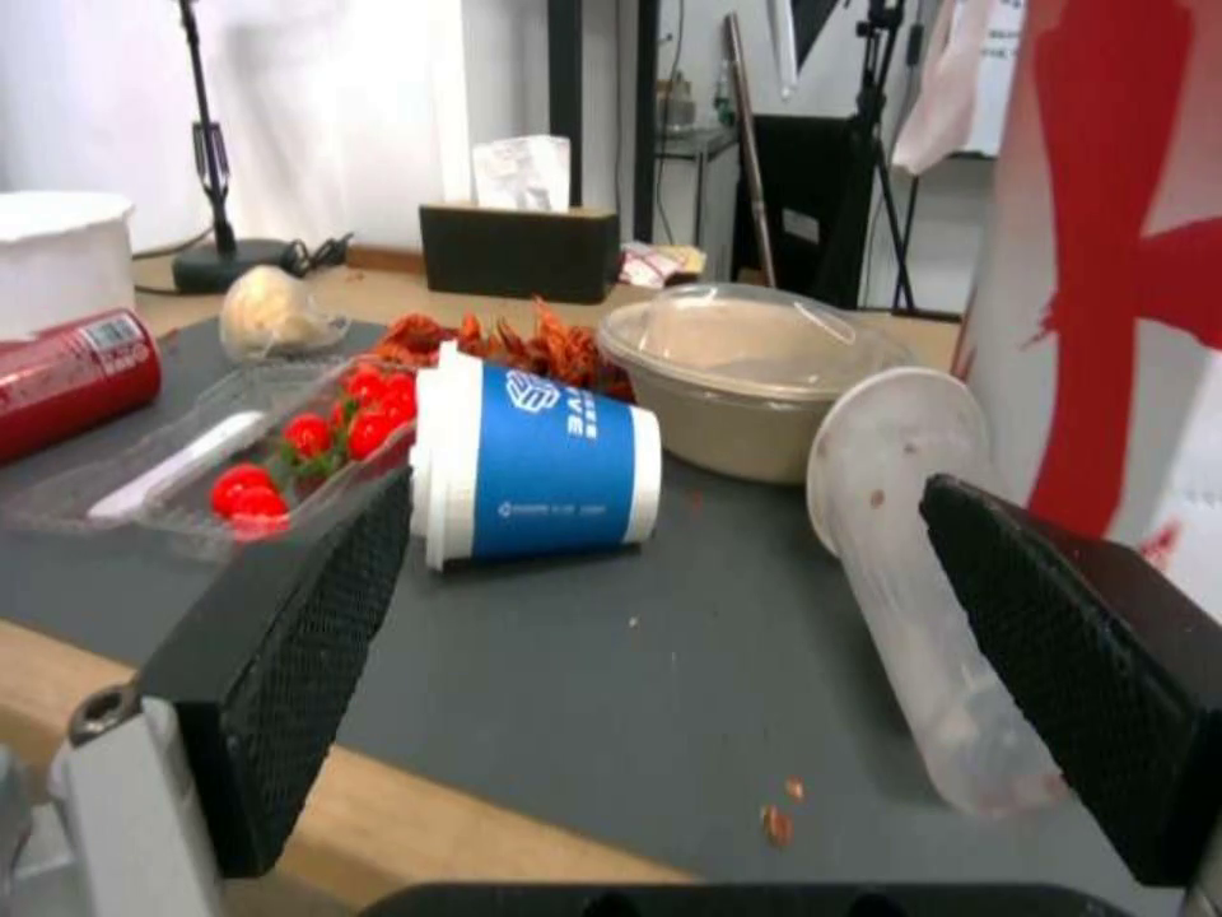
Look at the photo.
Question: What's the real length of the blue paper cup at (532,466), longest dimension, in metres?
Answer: About 0.125 metres, I think.

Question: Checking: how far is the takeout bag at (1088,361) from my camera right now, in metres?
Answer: It's roughly 0.232 metres from the lens.

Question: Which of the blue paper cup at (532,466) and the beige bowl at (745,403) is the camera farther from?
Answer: It would be the beige bowl.

